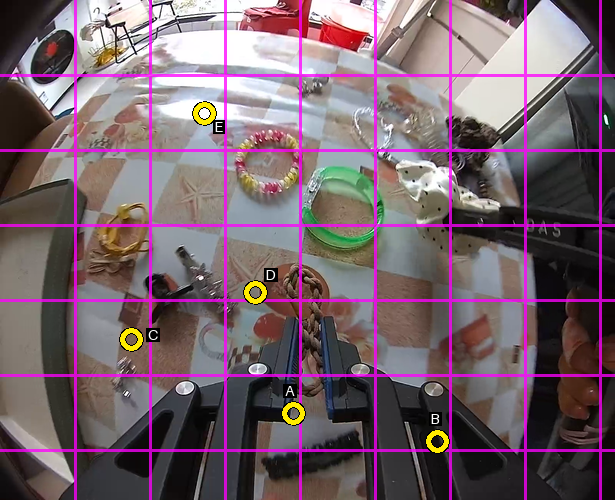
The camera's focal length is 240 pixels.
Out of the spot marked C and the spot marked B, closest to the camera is the spot marked B.
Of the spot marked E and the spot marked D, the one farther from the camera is the spot marked E.
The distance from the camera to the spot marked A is 15.2 centimetres.
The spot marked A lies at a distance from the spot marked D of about 9.7 centimetres.
